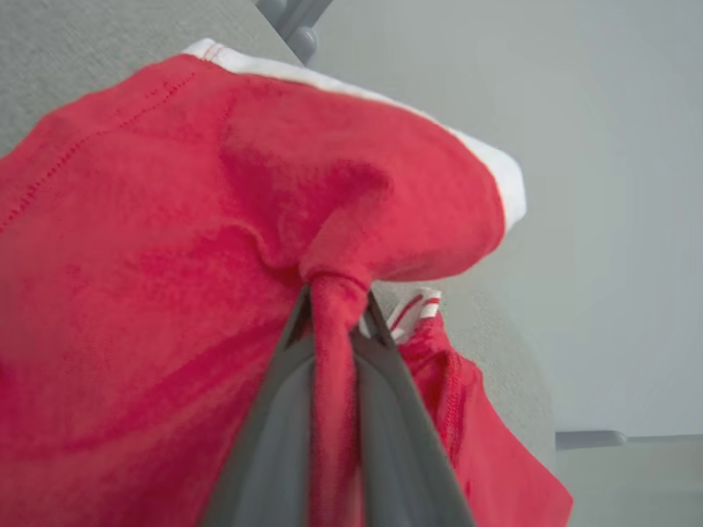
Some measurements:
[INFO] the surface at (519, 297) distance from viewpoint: 723 millimeters.
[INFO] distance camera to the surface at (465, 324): 347 millimeters.
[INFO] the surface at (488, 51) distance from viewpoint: 497 millimeters.
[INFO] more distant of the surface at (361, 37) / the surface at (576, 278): The surface at (576, 278).
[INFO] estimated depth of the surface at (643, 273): 608 millimeters.
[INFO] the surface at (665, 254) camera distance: 579 millimeters.
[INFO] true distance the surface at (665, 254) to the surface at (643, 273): 41 millimeters.
